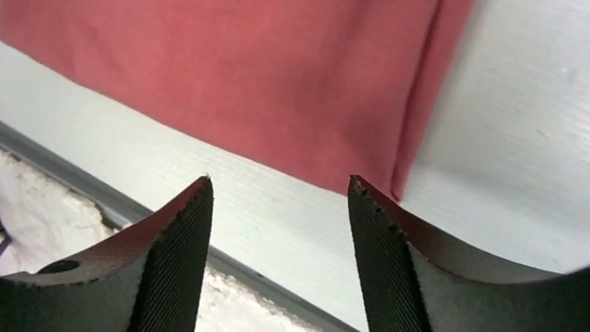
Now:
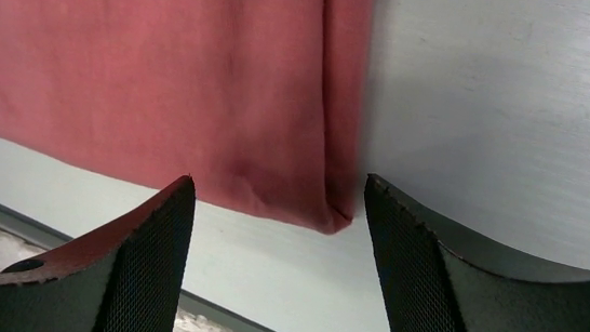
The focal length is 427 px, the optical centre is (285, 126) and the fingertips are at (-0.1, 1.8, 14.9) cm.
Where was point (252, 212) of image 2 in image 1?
[320, 184]
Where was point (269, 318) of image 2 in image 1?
[296, 284]
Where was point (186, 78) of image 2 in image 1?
[291, 66]
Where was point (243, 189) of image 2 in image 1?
[314, 164]
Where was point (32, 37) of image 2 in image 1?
[161, 10]
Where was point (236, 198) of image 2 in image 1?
[308, 171]
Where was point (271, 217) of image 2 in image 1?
[337, 191]
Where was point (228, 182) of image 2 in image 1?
[305, 157]
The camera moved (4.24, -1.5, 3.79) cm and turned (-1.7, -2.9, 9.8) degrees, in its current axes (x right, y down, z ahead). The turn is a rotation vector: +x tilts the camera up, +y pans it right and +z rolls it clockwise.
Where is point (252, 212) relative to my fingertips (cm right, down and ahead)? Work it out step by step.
Match in image 1: (320, 184)
Lens distortion: small
With the camera's turn undone = (320, 184) rotated by (1.7, 2.9, -9.8) degrees = (350, 163)
Parallax in x = 350 − 252 = 98 px
Pixels from centre = 350 − 285 = 65 px
Depth = (focal length × move right − pixels from centre × move ahead) ÷ parallax = (427 × 4.24 − 65 × 3.79) ÷ 98 = (1810.48 − 246.35) ÷ 98 = 1564.13 ÷ 98 = 16.0 cm
Right of the camera = (x − centre x) × depth ÷ focal length = (252 − 285) × 16.0 ÷ 427 = -1.2 cm
Down from the camera = (y − centre y) × depth ÷ focal length = (212 − 126) × 16.0 ÷ 427 = 3.2 cm
From the fingertips = (right, down, depth) − fingertips = (-1.2, 3.2, 16.0) − (-0.1, 1.8, 14.9) = (-1.1, 1.4, 1.1) cm
Between the fingers? maybe
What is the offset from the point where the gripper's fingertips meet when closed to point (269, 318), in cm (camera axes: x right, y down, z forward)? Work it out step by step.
Match in image 1: (296, 284)
Lens distortion: small
With the camera's turn undone = (296, 284) rotated by (1.7, 2.9, -9.8) degrees = (343, 264)
Parallax in x = 343 − 269 = 74 px
Pixels from centre = 343 − 285 = 58 px
Depth = (focal length × move right − pixels from centre × move ahead) ÷ parallax = (427 × 4.24 − 58 × 3.79) ÷ 74 = (1810.48 − 219.82) ÷ 74 = 1590.66 ÷ 74 = 21.5 cm
Right of the camera = (x − centre x) × depth ÷ focal length = (269 − 285) × 21.5 ÷ 427 = -0.8 cm
Down from the camera = (y − centre y) × depth ÷ focal length = (318 − 126) × 21.5 ÷ 427 = 9.7 cm
From the fingertips = (right, down, depth) − fingertips = (-0.8, 9.7, 21.5) − (-0.1, 1.8, 14.9) = (-0.7, 7.9, 6.6) cm
Between the fingers? no
